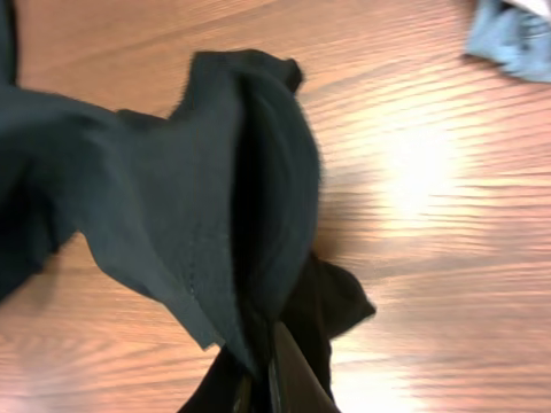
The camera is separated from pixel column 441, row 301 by 34.9 centimetres.
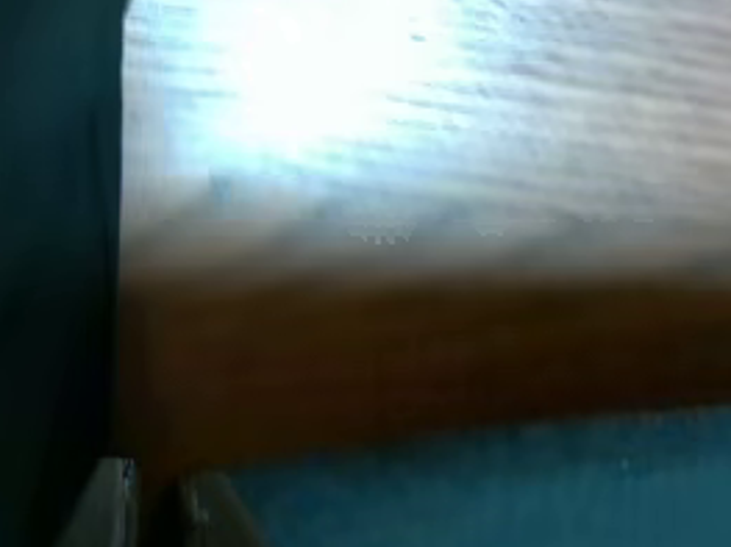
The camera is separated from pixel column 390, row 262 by 24.0 centimetres.
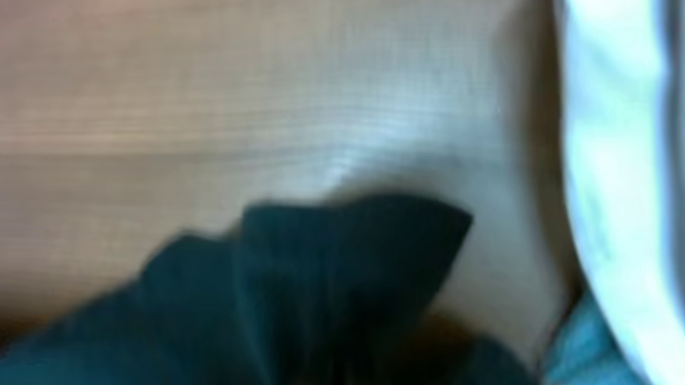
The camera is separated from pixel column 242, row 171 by 27.4 centimetres.
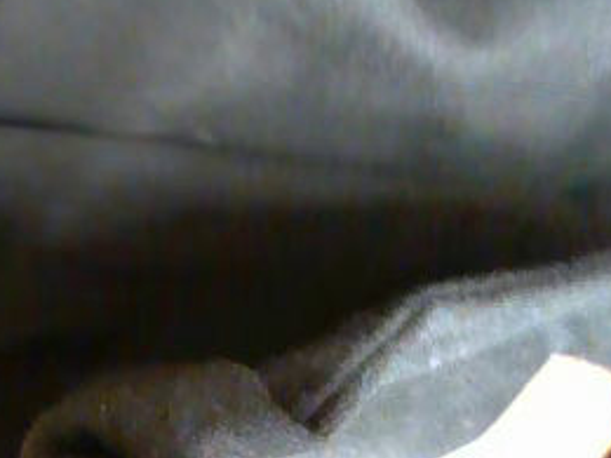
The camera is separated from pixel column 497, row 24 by 19.4 centimetres.
